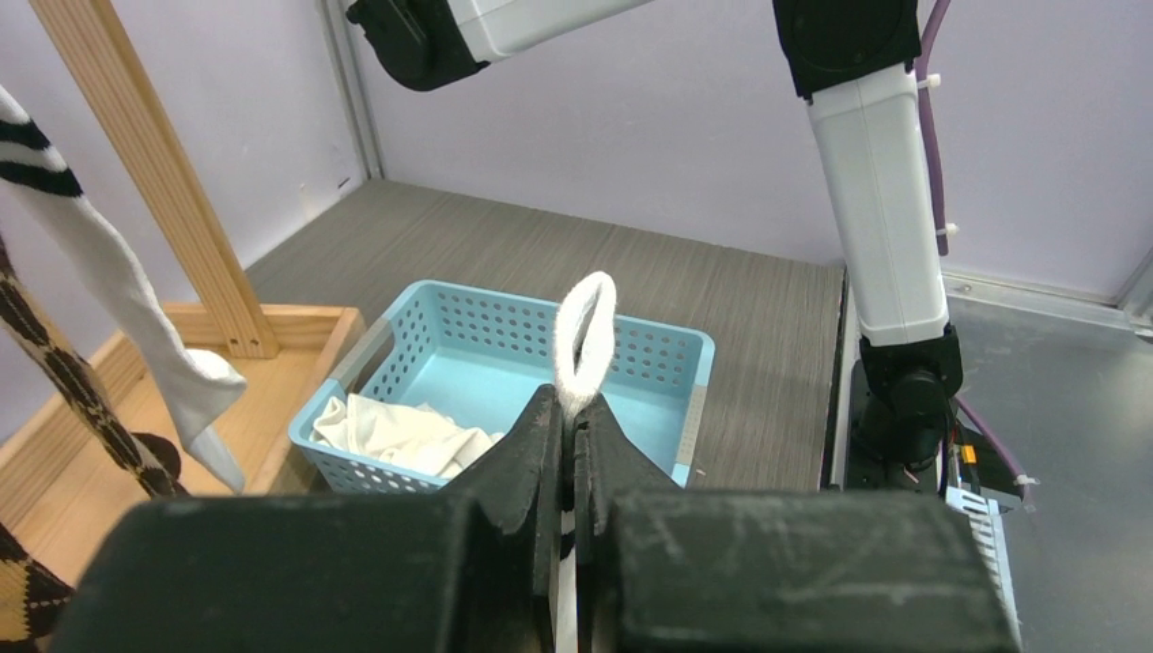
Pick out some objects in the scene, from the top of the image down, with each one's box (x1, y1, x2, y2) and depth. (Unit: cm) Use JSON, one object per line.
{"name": "wooden rack", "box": [0, 0, 364, 582], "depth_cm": 48.9}
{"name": "white cloth", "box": [0, 87, 246, 492], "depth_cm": 26.6}
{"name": "brown patterned sock", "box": [0, 235, 188, 497], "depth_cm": 22.8}
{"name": "white cloth", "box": [553, 272, 617, 427], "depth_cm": 15.3}
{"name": "blue plastic basket", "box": [290, 280, 714, 492], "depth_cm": 60.9}
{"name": "white cloth", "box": [311, 393, 503, 479], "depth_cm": 50.2}

